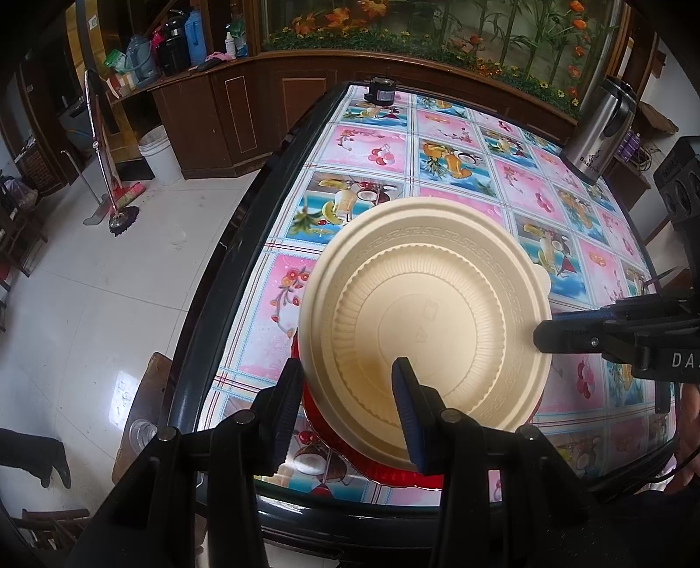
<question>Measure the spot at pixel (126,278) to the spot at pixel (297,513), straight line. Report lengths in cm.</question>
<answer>148.8 cm.</answer>
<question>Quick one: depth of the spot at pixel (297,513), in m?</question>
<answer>0.153 m.</answer>
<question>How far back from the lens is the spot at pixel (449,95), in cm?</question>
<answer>96.4 cm.</answer>
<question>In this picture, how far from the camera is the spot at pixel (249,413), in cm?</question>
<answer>7.8 cm.</answer>
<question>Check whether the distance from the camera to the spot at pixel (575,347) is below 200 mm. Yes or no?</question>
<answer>Yes.</answer>
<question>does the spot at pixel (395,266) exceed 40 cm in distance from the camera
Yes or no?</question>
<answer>No.</answer>
